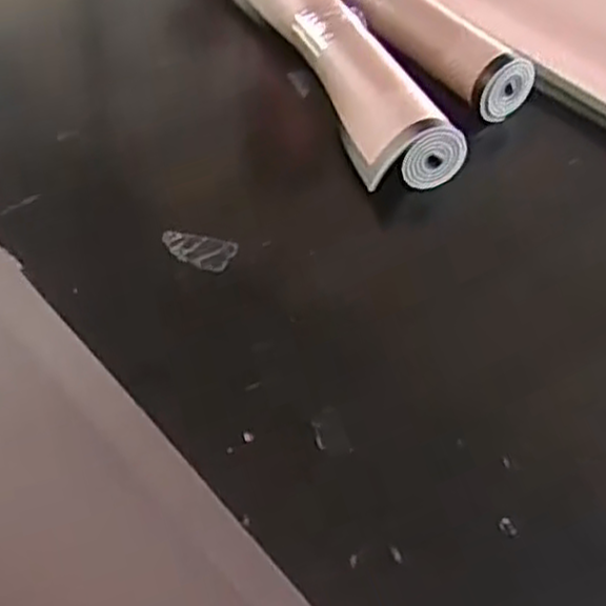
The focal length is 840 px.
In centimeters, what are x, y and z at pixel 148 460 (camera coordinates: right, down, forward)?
(-10.6, 10.9, 57.6)

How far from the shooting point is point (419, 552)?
0.673 metres

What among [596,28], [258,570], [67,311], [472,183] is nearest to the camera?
[258,570]

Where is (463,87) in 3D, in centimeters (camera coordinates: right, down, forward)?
(19.1, -25.7, 101.1)

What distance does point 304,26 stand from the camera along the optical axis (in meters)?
1.053

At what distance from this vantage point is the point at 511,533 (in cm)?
63.0

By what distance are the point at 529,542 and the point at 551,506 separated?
3.1 cm

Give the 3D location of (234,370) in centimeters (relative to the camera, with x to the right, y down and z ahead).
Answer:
(-6.3, 6.2, 76.5)

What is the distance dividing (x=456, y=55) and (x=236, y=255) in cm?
42.5

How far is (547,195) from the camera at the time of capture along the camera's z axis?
3.165 feet

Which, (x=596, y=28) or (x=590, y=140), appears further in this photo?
(x=596, y=28)

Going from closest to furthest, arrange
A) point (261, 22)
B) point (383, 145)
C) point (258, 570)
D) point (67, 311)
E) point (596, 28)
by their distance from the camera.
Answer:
point (258, 570)
point (67, 311)
point (383, 145)
point (261, 22)
point (596, 28)

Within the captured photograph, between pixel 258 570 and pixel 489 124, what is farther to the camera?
pixel 489 124

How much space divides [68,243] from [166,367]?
0.158 meters

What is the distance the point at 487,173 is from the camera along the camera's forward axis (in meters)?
0.987

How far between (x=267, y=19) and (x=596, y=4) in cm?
53.1

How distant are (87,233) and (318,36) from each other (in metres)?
0.414

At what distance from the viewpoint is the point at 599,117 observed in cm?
105.0

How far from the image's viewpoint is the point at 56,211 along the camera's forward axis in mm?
824

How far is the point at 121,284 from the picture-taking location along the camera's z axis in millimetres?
785

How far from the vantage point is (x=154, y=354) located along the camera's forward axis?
773 millimetres

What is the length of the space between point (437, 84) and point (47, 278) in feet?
1.786
